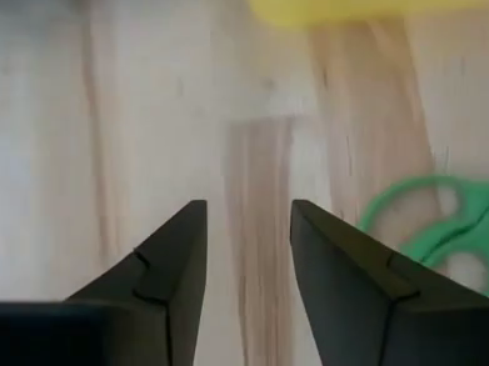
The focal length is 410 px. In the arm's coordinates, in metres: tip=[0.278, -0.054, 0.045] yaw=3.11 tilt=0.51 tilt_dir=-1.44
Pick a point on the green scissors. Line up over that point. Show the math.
Green scissors: pixel (473, 222)
Spot straight below the gripper: (252, 213)
Gap right in the picture: about 0.089 m
Gap up in the picture: about -0.004 m
Picture right, in the arm's axes = (cos(yaw), sin(yaw)) = (cos(3.11), sin(3.11)) = (-1.000, 0.032)
Picture up, in the arm's axes = (-sin(yaw), cos(yaw)) = (-0.032, -1.000)
Move = gap right * picture right + gap up * picture up = 0.089 * (-1.000, 0.032) + (-0.004) * (-0.032, -1.000) = (-0.089, 0.007) m
Goal = tip + move = (0.278, -0.054) + (-0.089, 0.007) = (0.189, -0.047) m
Length of the move = sqrt((-0.089)^2 + 0.007^2) = 0.089 m
Lined up to begin with (within 0.02 m)? 0.089 >= 0.02, so no
